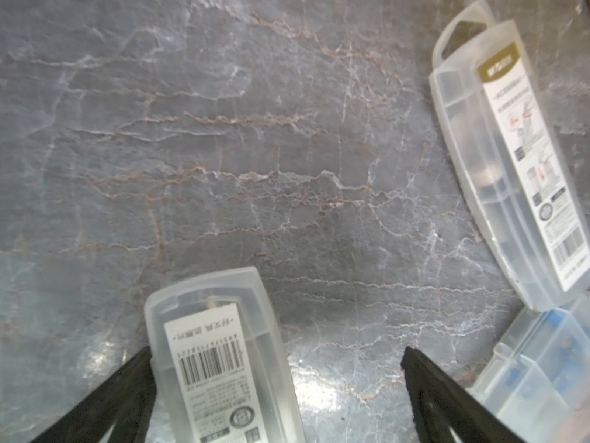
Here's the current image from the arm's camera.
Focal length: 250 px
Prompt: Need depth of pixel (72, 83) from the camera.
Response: 7.9 centimetres.

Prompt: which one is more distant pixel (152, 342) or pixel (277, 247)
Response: Pixel (277, 247), by depth.

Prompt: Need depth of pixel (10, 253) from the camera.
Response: It's 7.7 centimetres away.

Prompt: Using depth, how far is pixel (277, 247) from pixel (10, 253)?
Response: Roughly 9.3 centimetres in a straight line.

